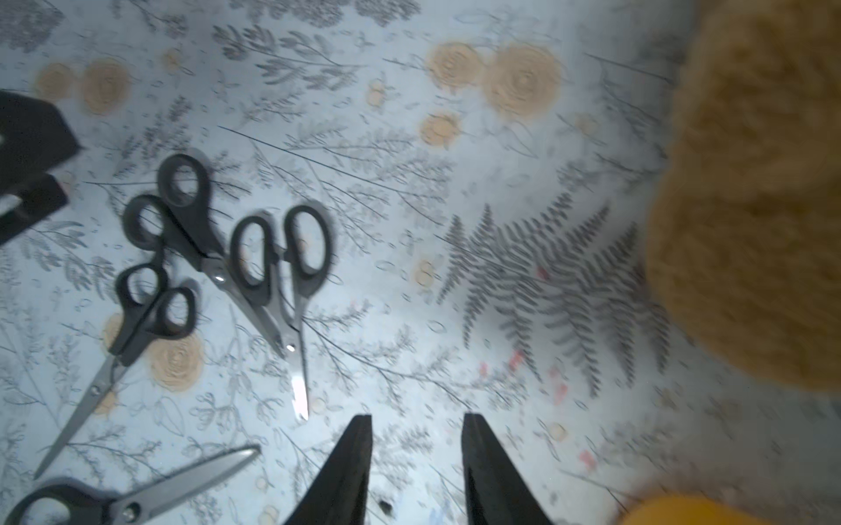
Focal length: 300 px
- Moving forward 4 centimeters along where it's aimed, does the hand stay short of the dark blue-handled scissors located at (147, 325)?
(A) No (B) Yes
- B
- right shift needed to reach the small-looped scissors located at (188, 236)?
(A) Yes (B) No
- B
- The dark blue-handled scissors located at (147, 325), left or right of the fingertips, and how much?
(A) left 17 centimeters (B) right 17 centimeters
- A
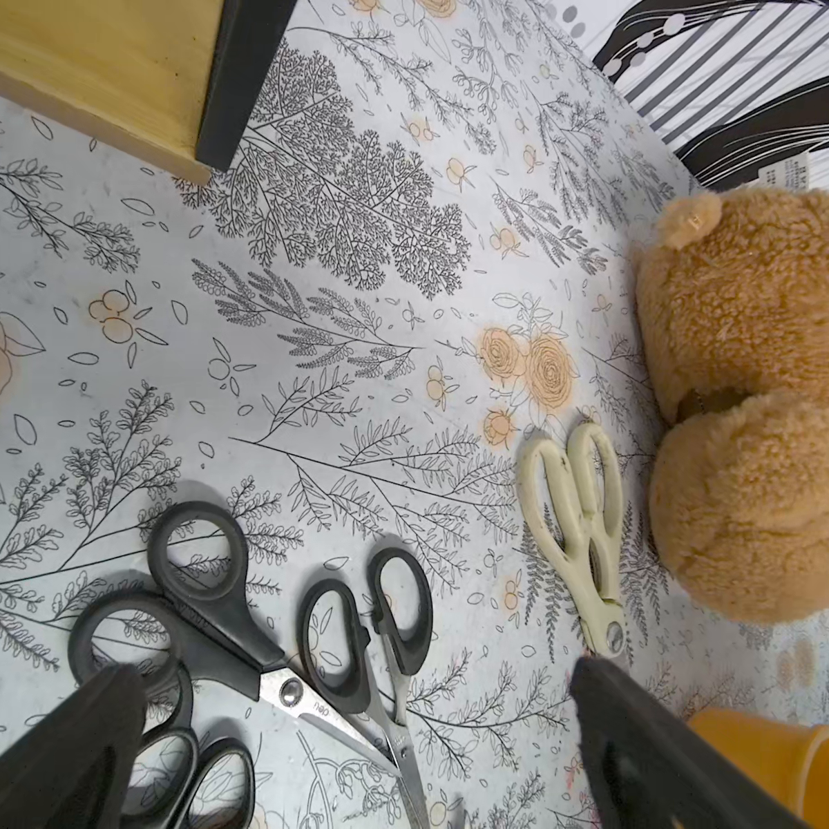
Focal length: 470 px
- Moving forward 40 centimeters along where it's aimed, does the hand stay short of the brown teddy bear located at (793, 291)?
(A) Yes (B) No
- B
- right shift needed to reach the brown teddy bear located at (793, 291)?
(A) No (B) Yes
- B
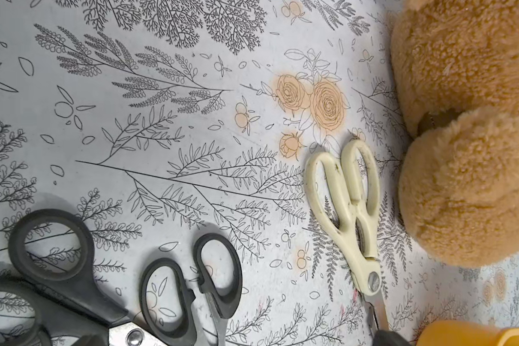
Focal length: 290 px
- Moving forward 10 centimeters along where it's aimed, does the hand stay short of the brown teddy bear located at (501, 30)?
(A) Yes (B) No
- A
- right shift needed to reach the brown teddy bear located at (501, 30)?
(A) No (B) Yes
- B
